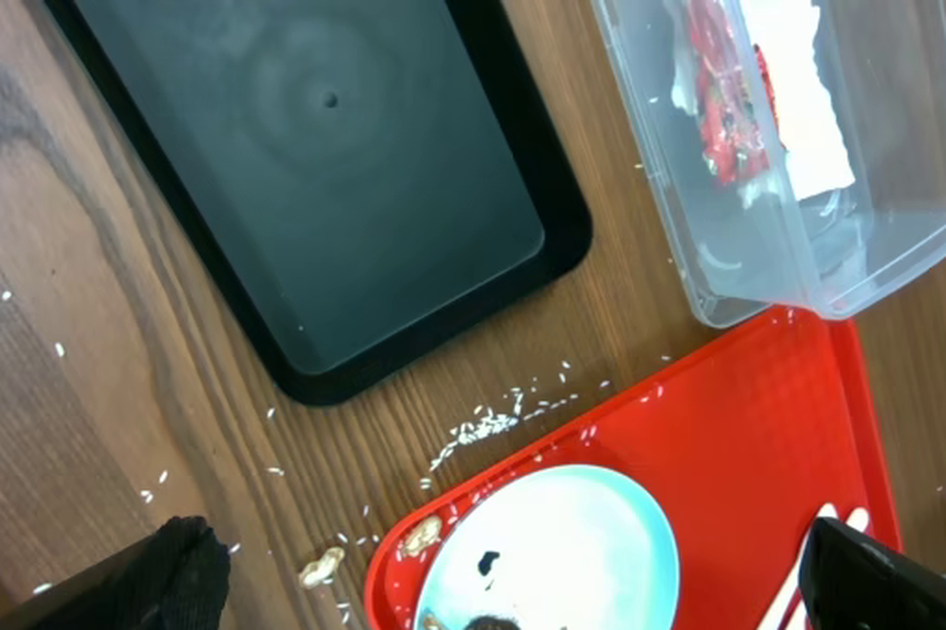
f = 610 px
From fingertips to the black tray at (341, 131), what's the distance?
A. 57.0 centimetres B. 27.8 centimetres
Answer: B. 27.8 centimetres
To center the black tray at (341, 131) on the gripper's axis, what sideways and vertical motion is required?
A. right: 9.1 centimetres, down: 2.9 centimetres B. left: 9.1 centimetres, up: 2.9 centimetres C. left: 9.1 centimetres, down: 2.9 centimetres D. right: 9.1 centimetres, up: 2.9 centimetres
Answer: B. left: 9.1 centimetres, up: 2.9 centimetres
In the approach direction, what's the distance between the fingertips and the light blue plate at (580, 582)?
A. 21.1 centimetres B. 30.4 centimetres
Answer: A. 21.1 centimetres
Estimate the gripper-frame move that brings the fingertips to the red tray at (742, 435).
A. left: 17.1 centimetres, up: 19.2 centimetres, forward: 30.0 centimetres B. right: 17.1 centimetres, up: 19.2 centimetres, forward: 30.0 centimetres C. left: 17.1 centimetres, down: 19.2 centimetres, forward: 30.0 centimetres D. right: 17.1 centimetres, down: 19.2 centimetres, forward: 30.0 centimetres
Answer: D. right: 17.1 centimetres, down: 19.2 centimetres, forward: 30.0 centimetres
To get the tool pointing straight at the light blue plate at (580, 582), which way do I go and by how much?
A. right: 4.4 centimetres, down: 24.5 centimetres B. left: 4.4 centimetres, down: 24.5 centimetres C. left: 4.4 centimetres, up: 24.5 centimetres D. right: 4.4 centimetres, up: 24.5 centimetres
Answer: A. right: 4.4 centimetres, down: 24.5 centimetres
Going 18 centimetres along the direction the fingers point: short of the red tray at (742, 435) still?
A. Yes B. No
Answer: A. Yes
